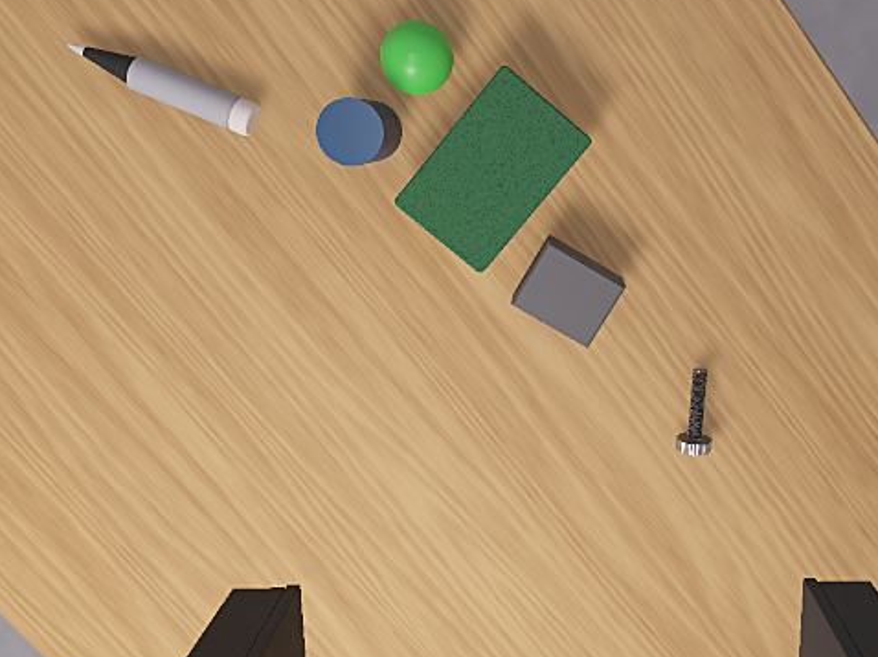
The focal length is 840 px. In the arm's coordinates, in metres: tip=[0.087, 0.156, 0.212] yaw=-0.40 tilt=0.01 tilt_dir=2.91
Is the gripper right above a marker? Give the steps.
Marker: pixel (177, 89)
Where the gripper would land: (553, 293)
Gap right in the image ≈ -0.183 m
Gap up in the image ≈ 0.101 m
Image right, in the arm's axes = (cos(yaw), sin(yaw)) = (cos(-0.40), sin(-0.40)) = (0.921, -0.389)
Image up, in the arm's axes = (-sin(yaw), cos(yaw)) = (0.389, 0.921)
Move = gap right × image right + gap up × image up = -0.183 × (0.921, -0.389) + 0.101 × (0.389, 0.921) = (-0.129, 0.164) m
Target = tip + move = (0.087, 0.156) + (-0.129, 0.164) = (-0.042, 0.320) m
Length of the move = √((-0.129)² + 0.164²) = 0.209 m
Lined up (within 0.02 m)? 0.209 ≥ 0.02, so no
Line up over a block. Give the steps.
Block: pixel (568, 290)
Where the gripper would land: (553, 293)
Gap right in the image ≈ 0.007 m
Gap up in the image ≈ 0.001 m
Image right, in the arm's axes = (cos(yaw), sin(yaw)) = (cos(-0.40), sin(-0.40)) = (0.921, -0.389)
Image up, in the arm's axes = (-sin(yaw), cos(yaw)) = (0.389, 0.921)
Move = gap right × image right + gap up × image up = 0.007 × (0.921, -0.389) + 0.001 × (0.389, 0.921) = (0.007, -0.002) m
Target = tip + move = (0.087, 0.156) + (0.007, -0.002) = (0.094, 0.154) m
Length of the move = √(0.007² + (-0.002)²) = 0.007 m
Lined up to begin with (within 0.02 m)? 0.007 < 0.02, so yes
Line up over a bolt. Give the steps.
Bolt: pixel (697, 404)
Where the gripper would land: (553, 293)
Gap right in the image ≈ 0.075 m
Gap up in the image ≈ -0.065 m
Image right, in the arm's axes = (cos(yaw), sin(yaw)) = (cos(-0.40), sin(-0.40)) = (0.921, -0.389)
Image up, in the arm's axes = (-sin(yaw), cos(yaw)) = (0.389, 0.921)
Move = gap right × image right + gap up × image up = 0.075 × (0.921, -0.389) + (-0.065) × (0.389, 0.921) = (0.044, -0.089) m
Target = tip + move = (0.087, 0.156) + (0.044, -0.089) = (0.131, 0.067) m
Length of the move = √(0.044² + (-0.089)²) = 0.099 m
Lined up to begin with (within 0.02 m)? 0.099 ≥ 0.02, so no
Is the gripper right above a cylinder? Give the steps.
Cylinder: pixel (359, 131)
Where the gripper would land: (553, 293)
Gap right in the image ≈ -0.088 m
Gap up in the image ≈ 0.080 m
Image right, in the arm's axes = (cos(yaw), sin(yaw)) = (cos(-0.40), sin(-0.40)) = (0.921, -0.389)
Image up, in the arm's axes = (-sin(yaw), cos(yaw)) = (0.389, 0.921)
Move = gap right × image right + gap up × image up = -0.088 × (0.921, -0.389) + 0.080 × (0.389, 0.921) = (-0.050, 0.108) m
Target = tip + move = (0.087, 0.156) + (-0.050, 0.108) = (0.037, 0.264) m
Length of the move = √((-0.050)² + 0.108²) = 0.119 m
Lined up (within 0.02 m)? 0.119 ≥ 0.02, so no
